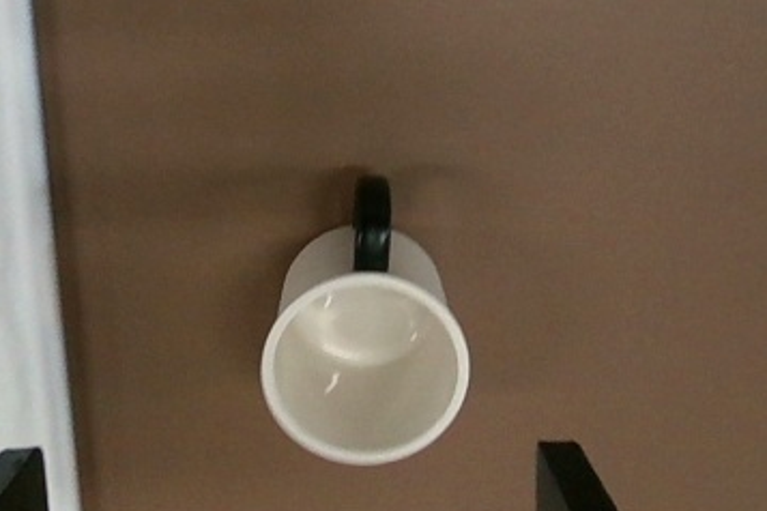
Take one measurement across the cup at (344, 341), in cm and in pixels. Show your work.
True size ≈ 9.4 cm
Edge pixels: (262, 389), (441, 285)
Size in pixels = √((441 − 262)² + (389 − 285)²) = 207 px
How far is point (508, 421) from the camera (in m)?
0.47
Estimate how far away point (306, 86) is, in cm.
42.9
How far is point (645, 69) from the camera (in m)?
0.42
